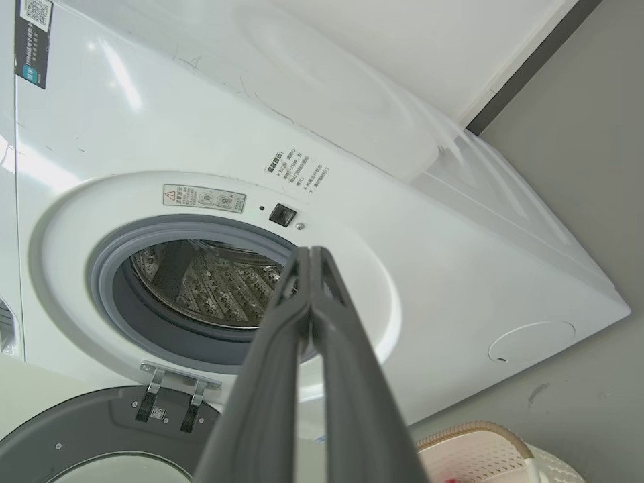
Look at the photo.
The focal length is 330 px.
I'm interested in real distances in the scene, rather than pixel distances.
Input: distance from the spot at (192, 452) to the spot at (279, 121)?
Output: It's about 54.7 cm.
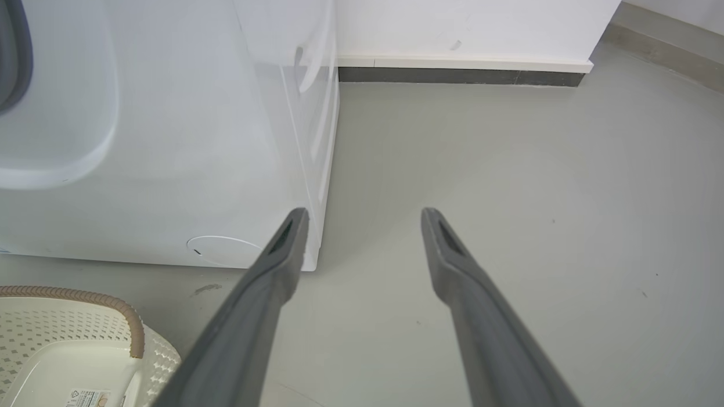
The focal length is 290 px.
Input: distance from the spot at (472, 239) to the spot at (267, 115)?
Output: It's about 43.1 cm.
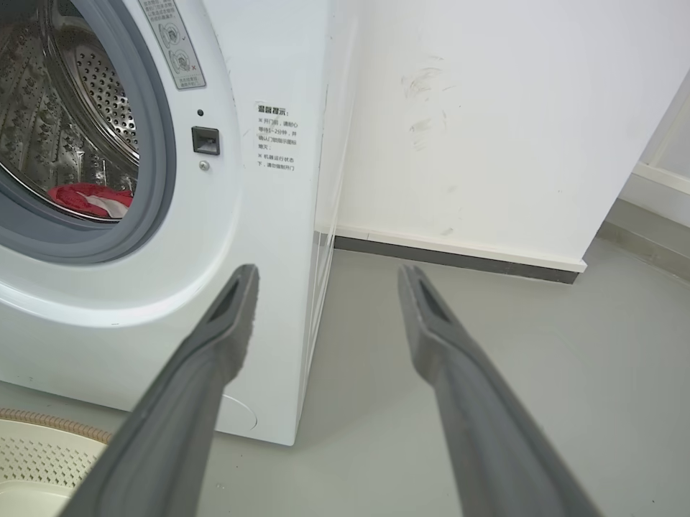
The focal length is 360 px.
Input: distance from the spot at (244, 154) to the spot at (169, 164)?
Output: It's about 8.6 cm.
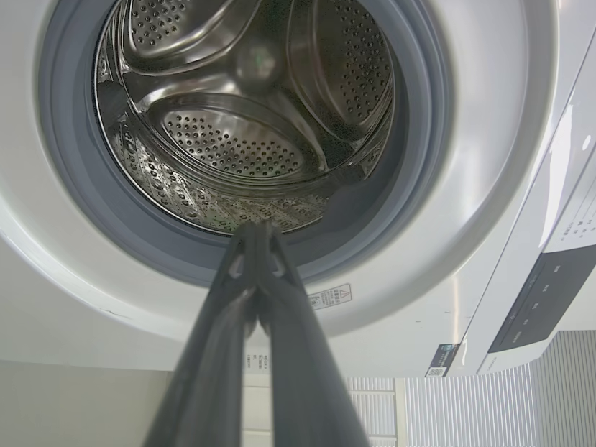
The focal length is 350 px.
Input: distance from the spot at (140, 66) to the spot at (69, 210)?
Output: It's about 39.2 cm.
